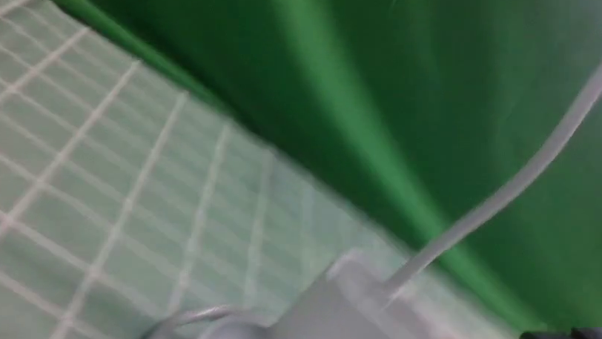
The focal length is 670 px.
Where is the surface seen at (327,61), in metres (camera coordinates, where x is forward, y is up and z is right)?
(0.633, 0.101, 0.025)

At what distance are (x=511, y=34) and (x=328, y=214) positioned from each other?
239 mm

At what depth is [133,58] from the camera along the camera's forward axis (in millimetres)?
613

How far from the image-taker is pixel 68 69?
51.2cm

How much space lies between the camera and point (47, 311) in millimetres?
306

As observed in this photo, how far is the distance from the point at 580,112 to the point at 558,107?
1.123ft

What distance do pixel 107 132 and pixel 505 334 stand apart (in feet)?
1.614

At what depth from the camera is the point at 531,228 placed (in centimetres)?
70.2

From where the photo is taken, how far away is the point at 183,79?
0.634 m

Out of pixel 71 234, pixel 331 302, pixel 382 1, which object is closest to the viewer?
pixel 331 302

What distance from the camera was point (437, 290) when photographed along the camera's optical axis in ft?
2.284

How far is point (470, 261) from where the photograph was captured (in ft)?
2.363

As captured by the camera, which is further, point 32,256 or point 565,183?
point 565,183

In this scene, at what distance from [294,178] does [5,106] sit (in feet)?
0.974

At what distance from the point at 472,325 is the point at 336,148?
0.767 feet

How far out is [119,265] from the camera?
36.7cm

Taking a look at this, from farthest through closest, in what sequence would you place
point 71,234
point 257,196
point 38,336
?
point 257,196 > point 71,234 > point 38,336

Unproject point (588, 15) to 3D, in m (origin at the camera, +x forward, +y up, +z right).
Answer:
(0.624, 0.141, 0.264)

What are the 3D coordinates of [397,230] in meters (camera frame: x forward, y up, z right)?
(0.695, -0.064, 0.100)

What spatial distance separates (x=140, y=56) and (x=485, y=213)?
0.377 m

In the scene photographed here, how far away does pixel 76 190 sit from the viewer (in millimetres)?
396

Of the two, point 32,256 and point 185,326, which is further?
point 185,326

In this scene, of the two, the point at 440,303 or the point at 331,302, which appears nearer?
the point at 331,302
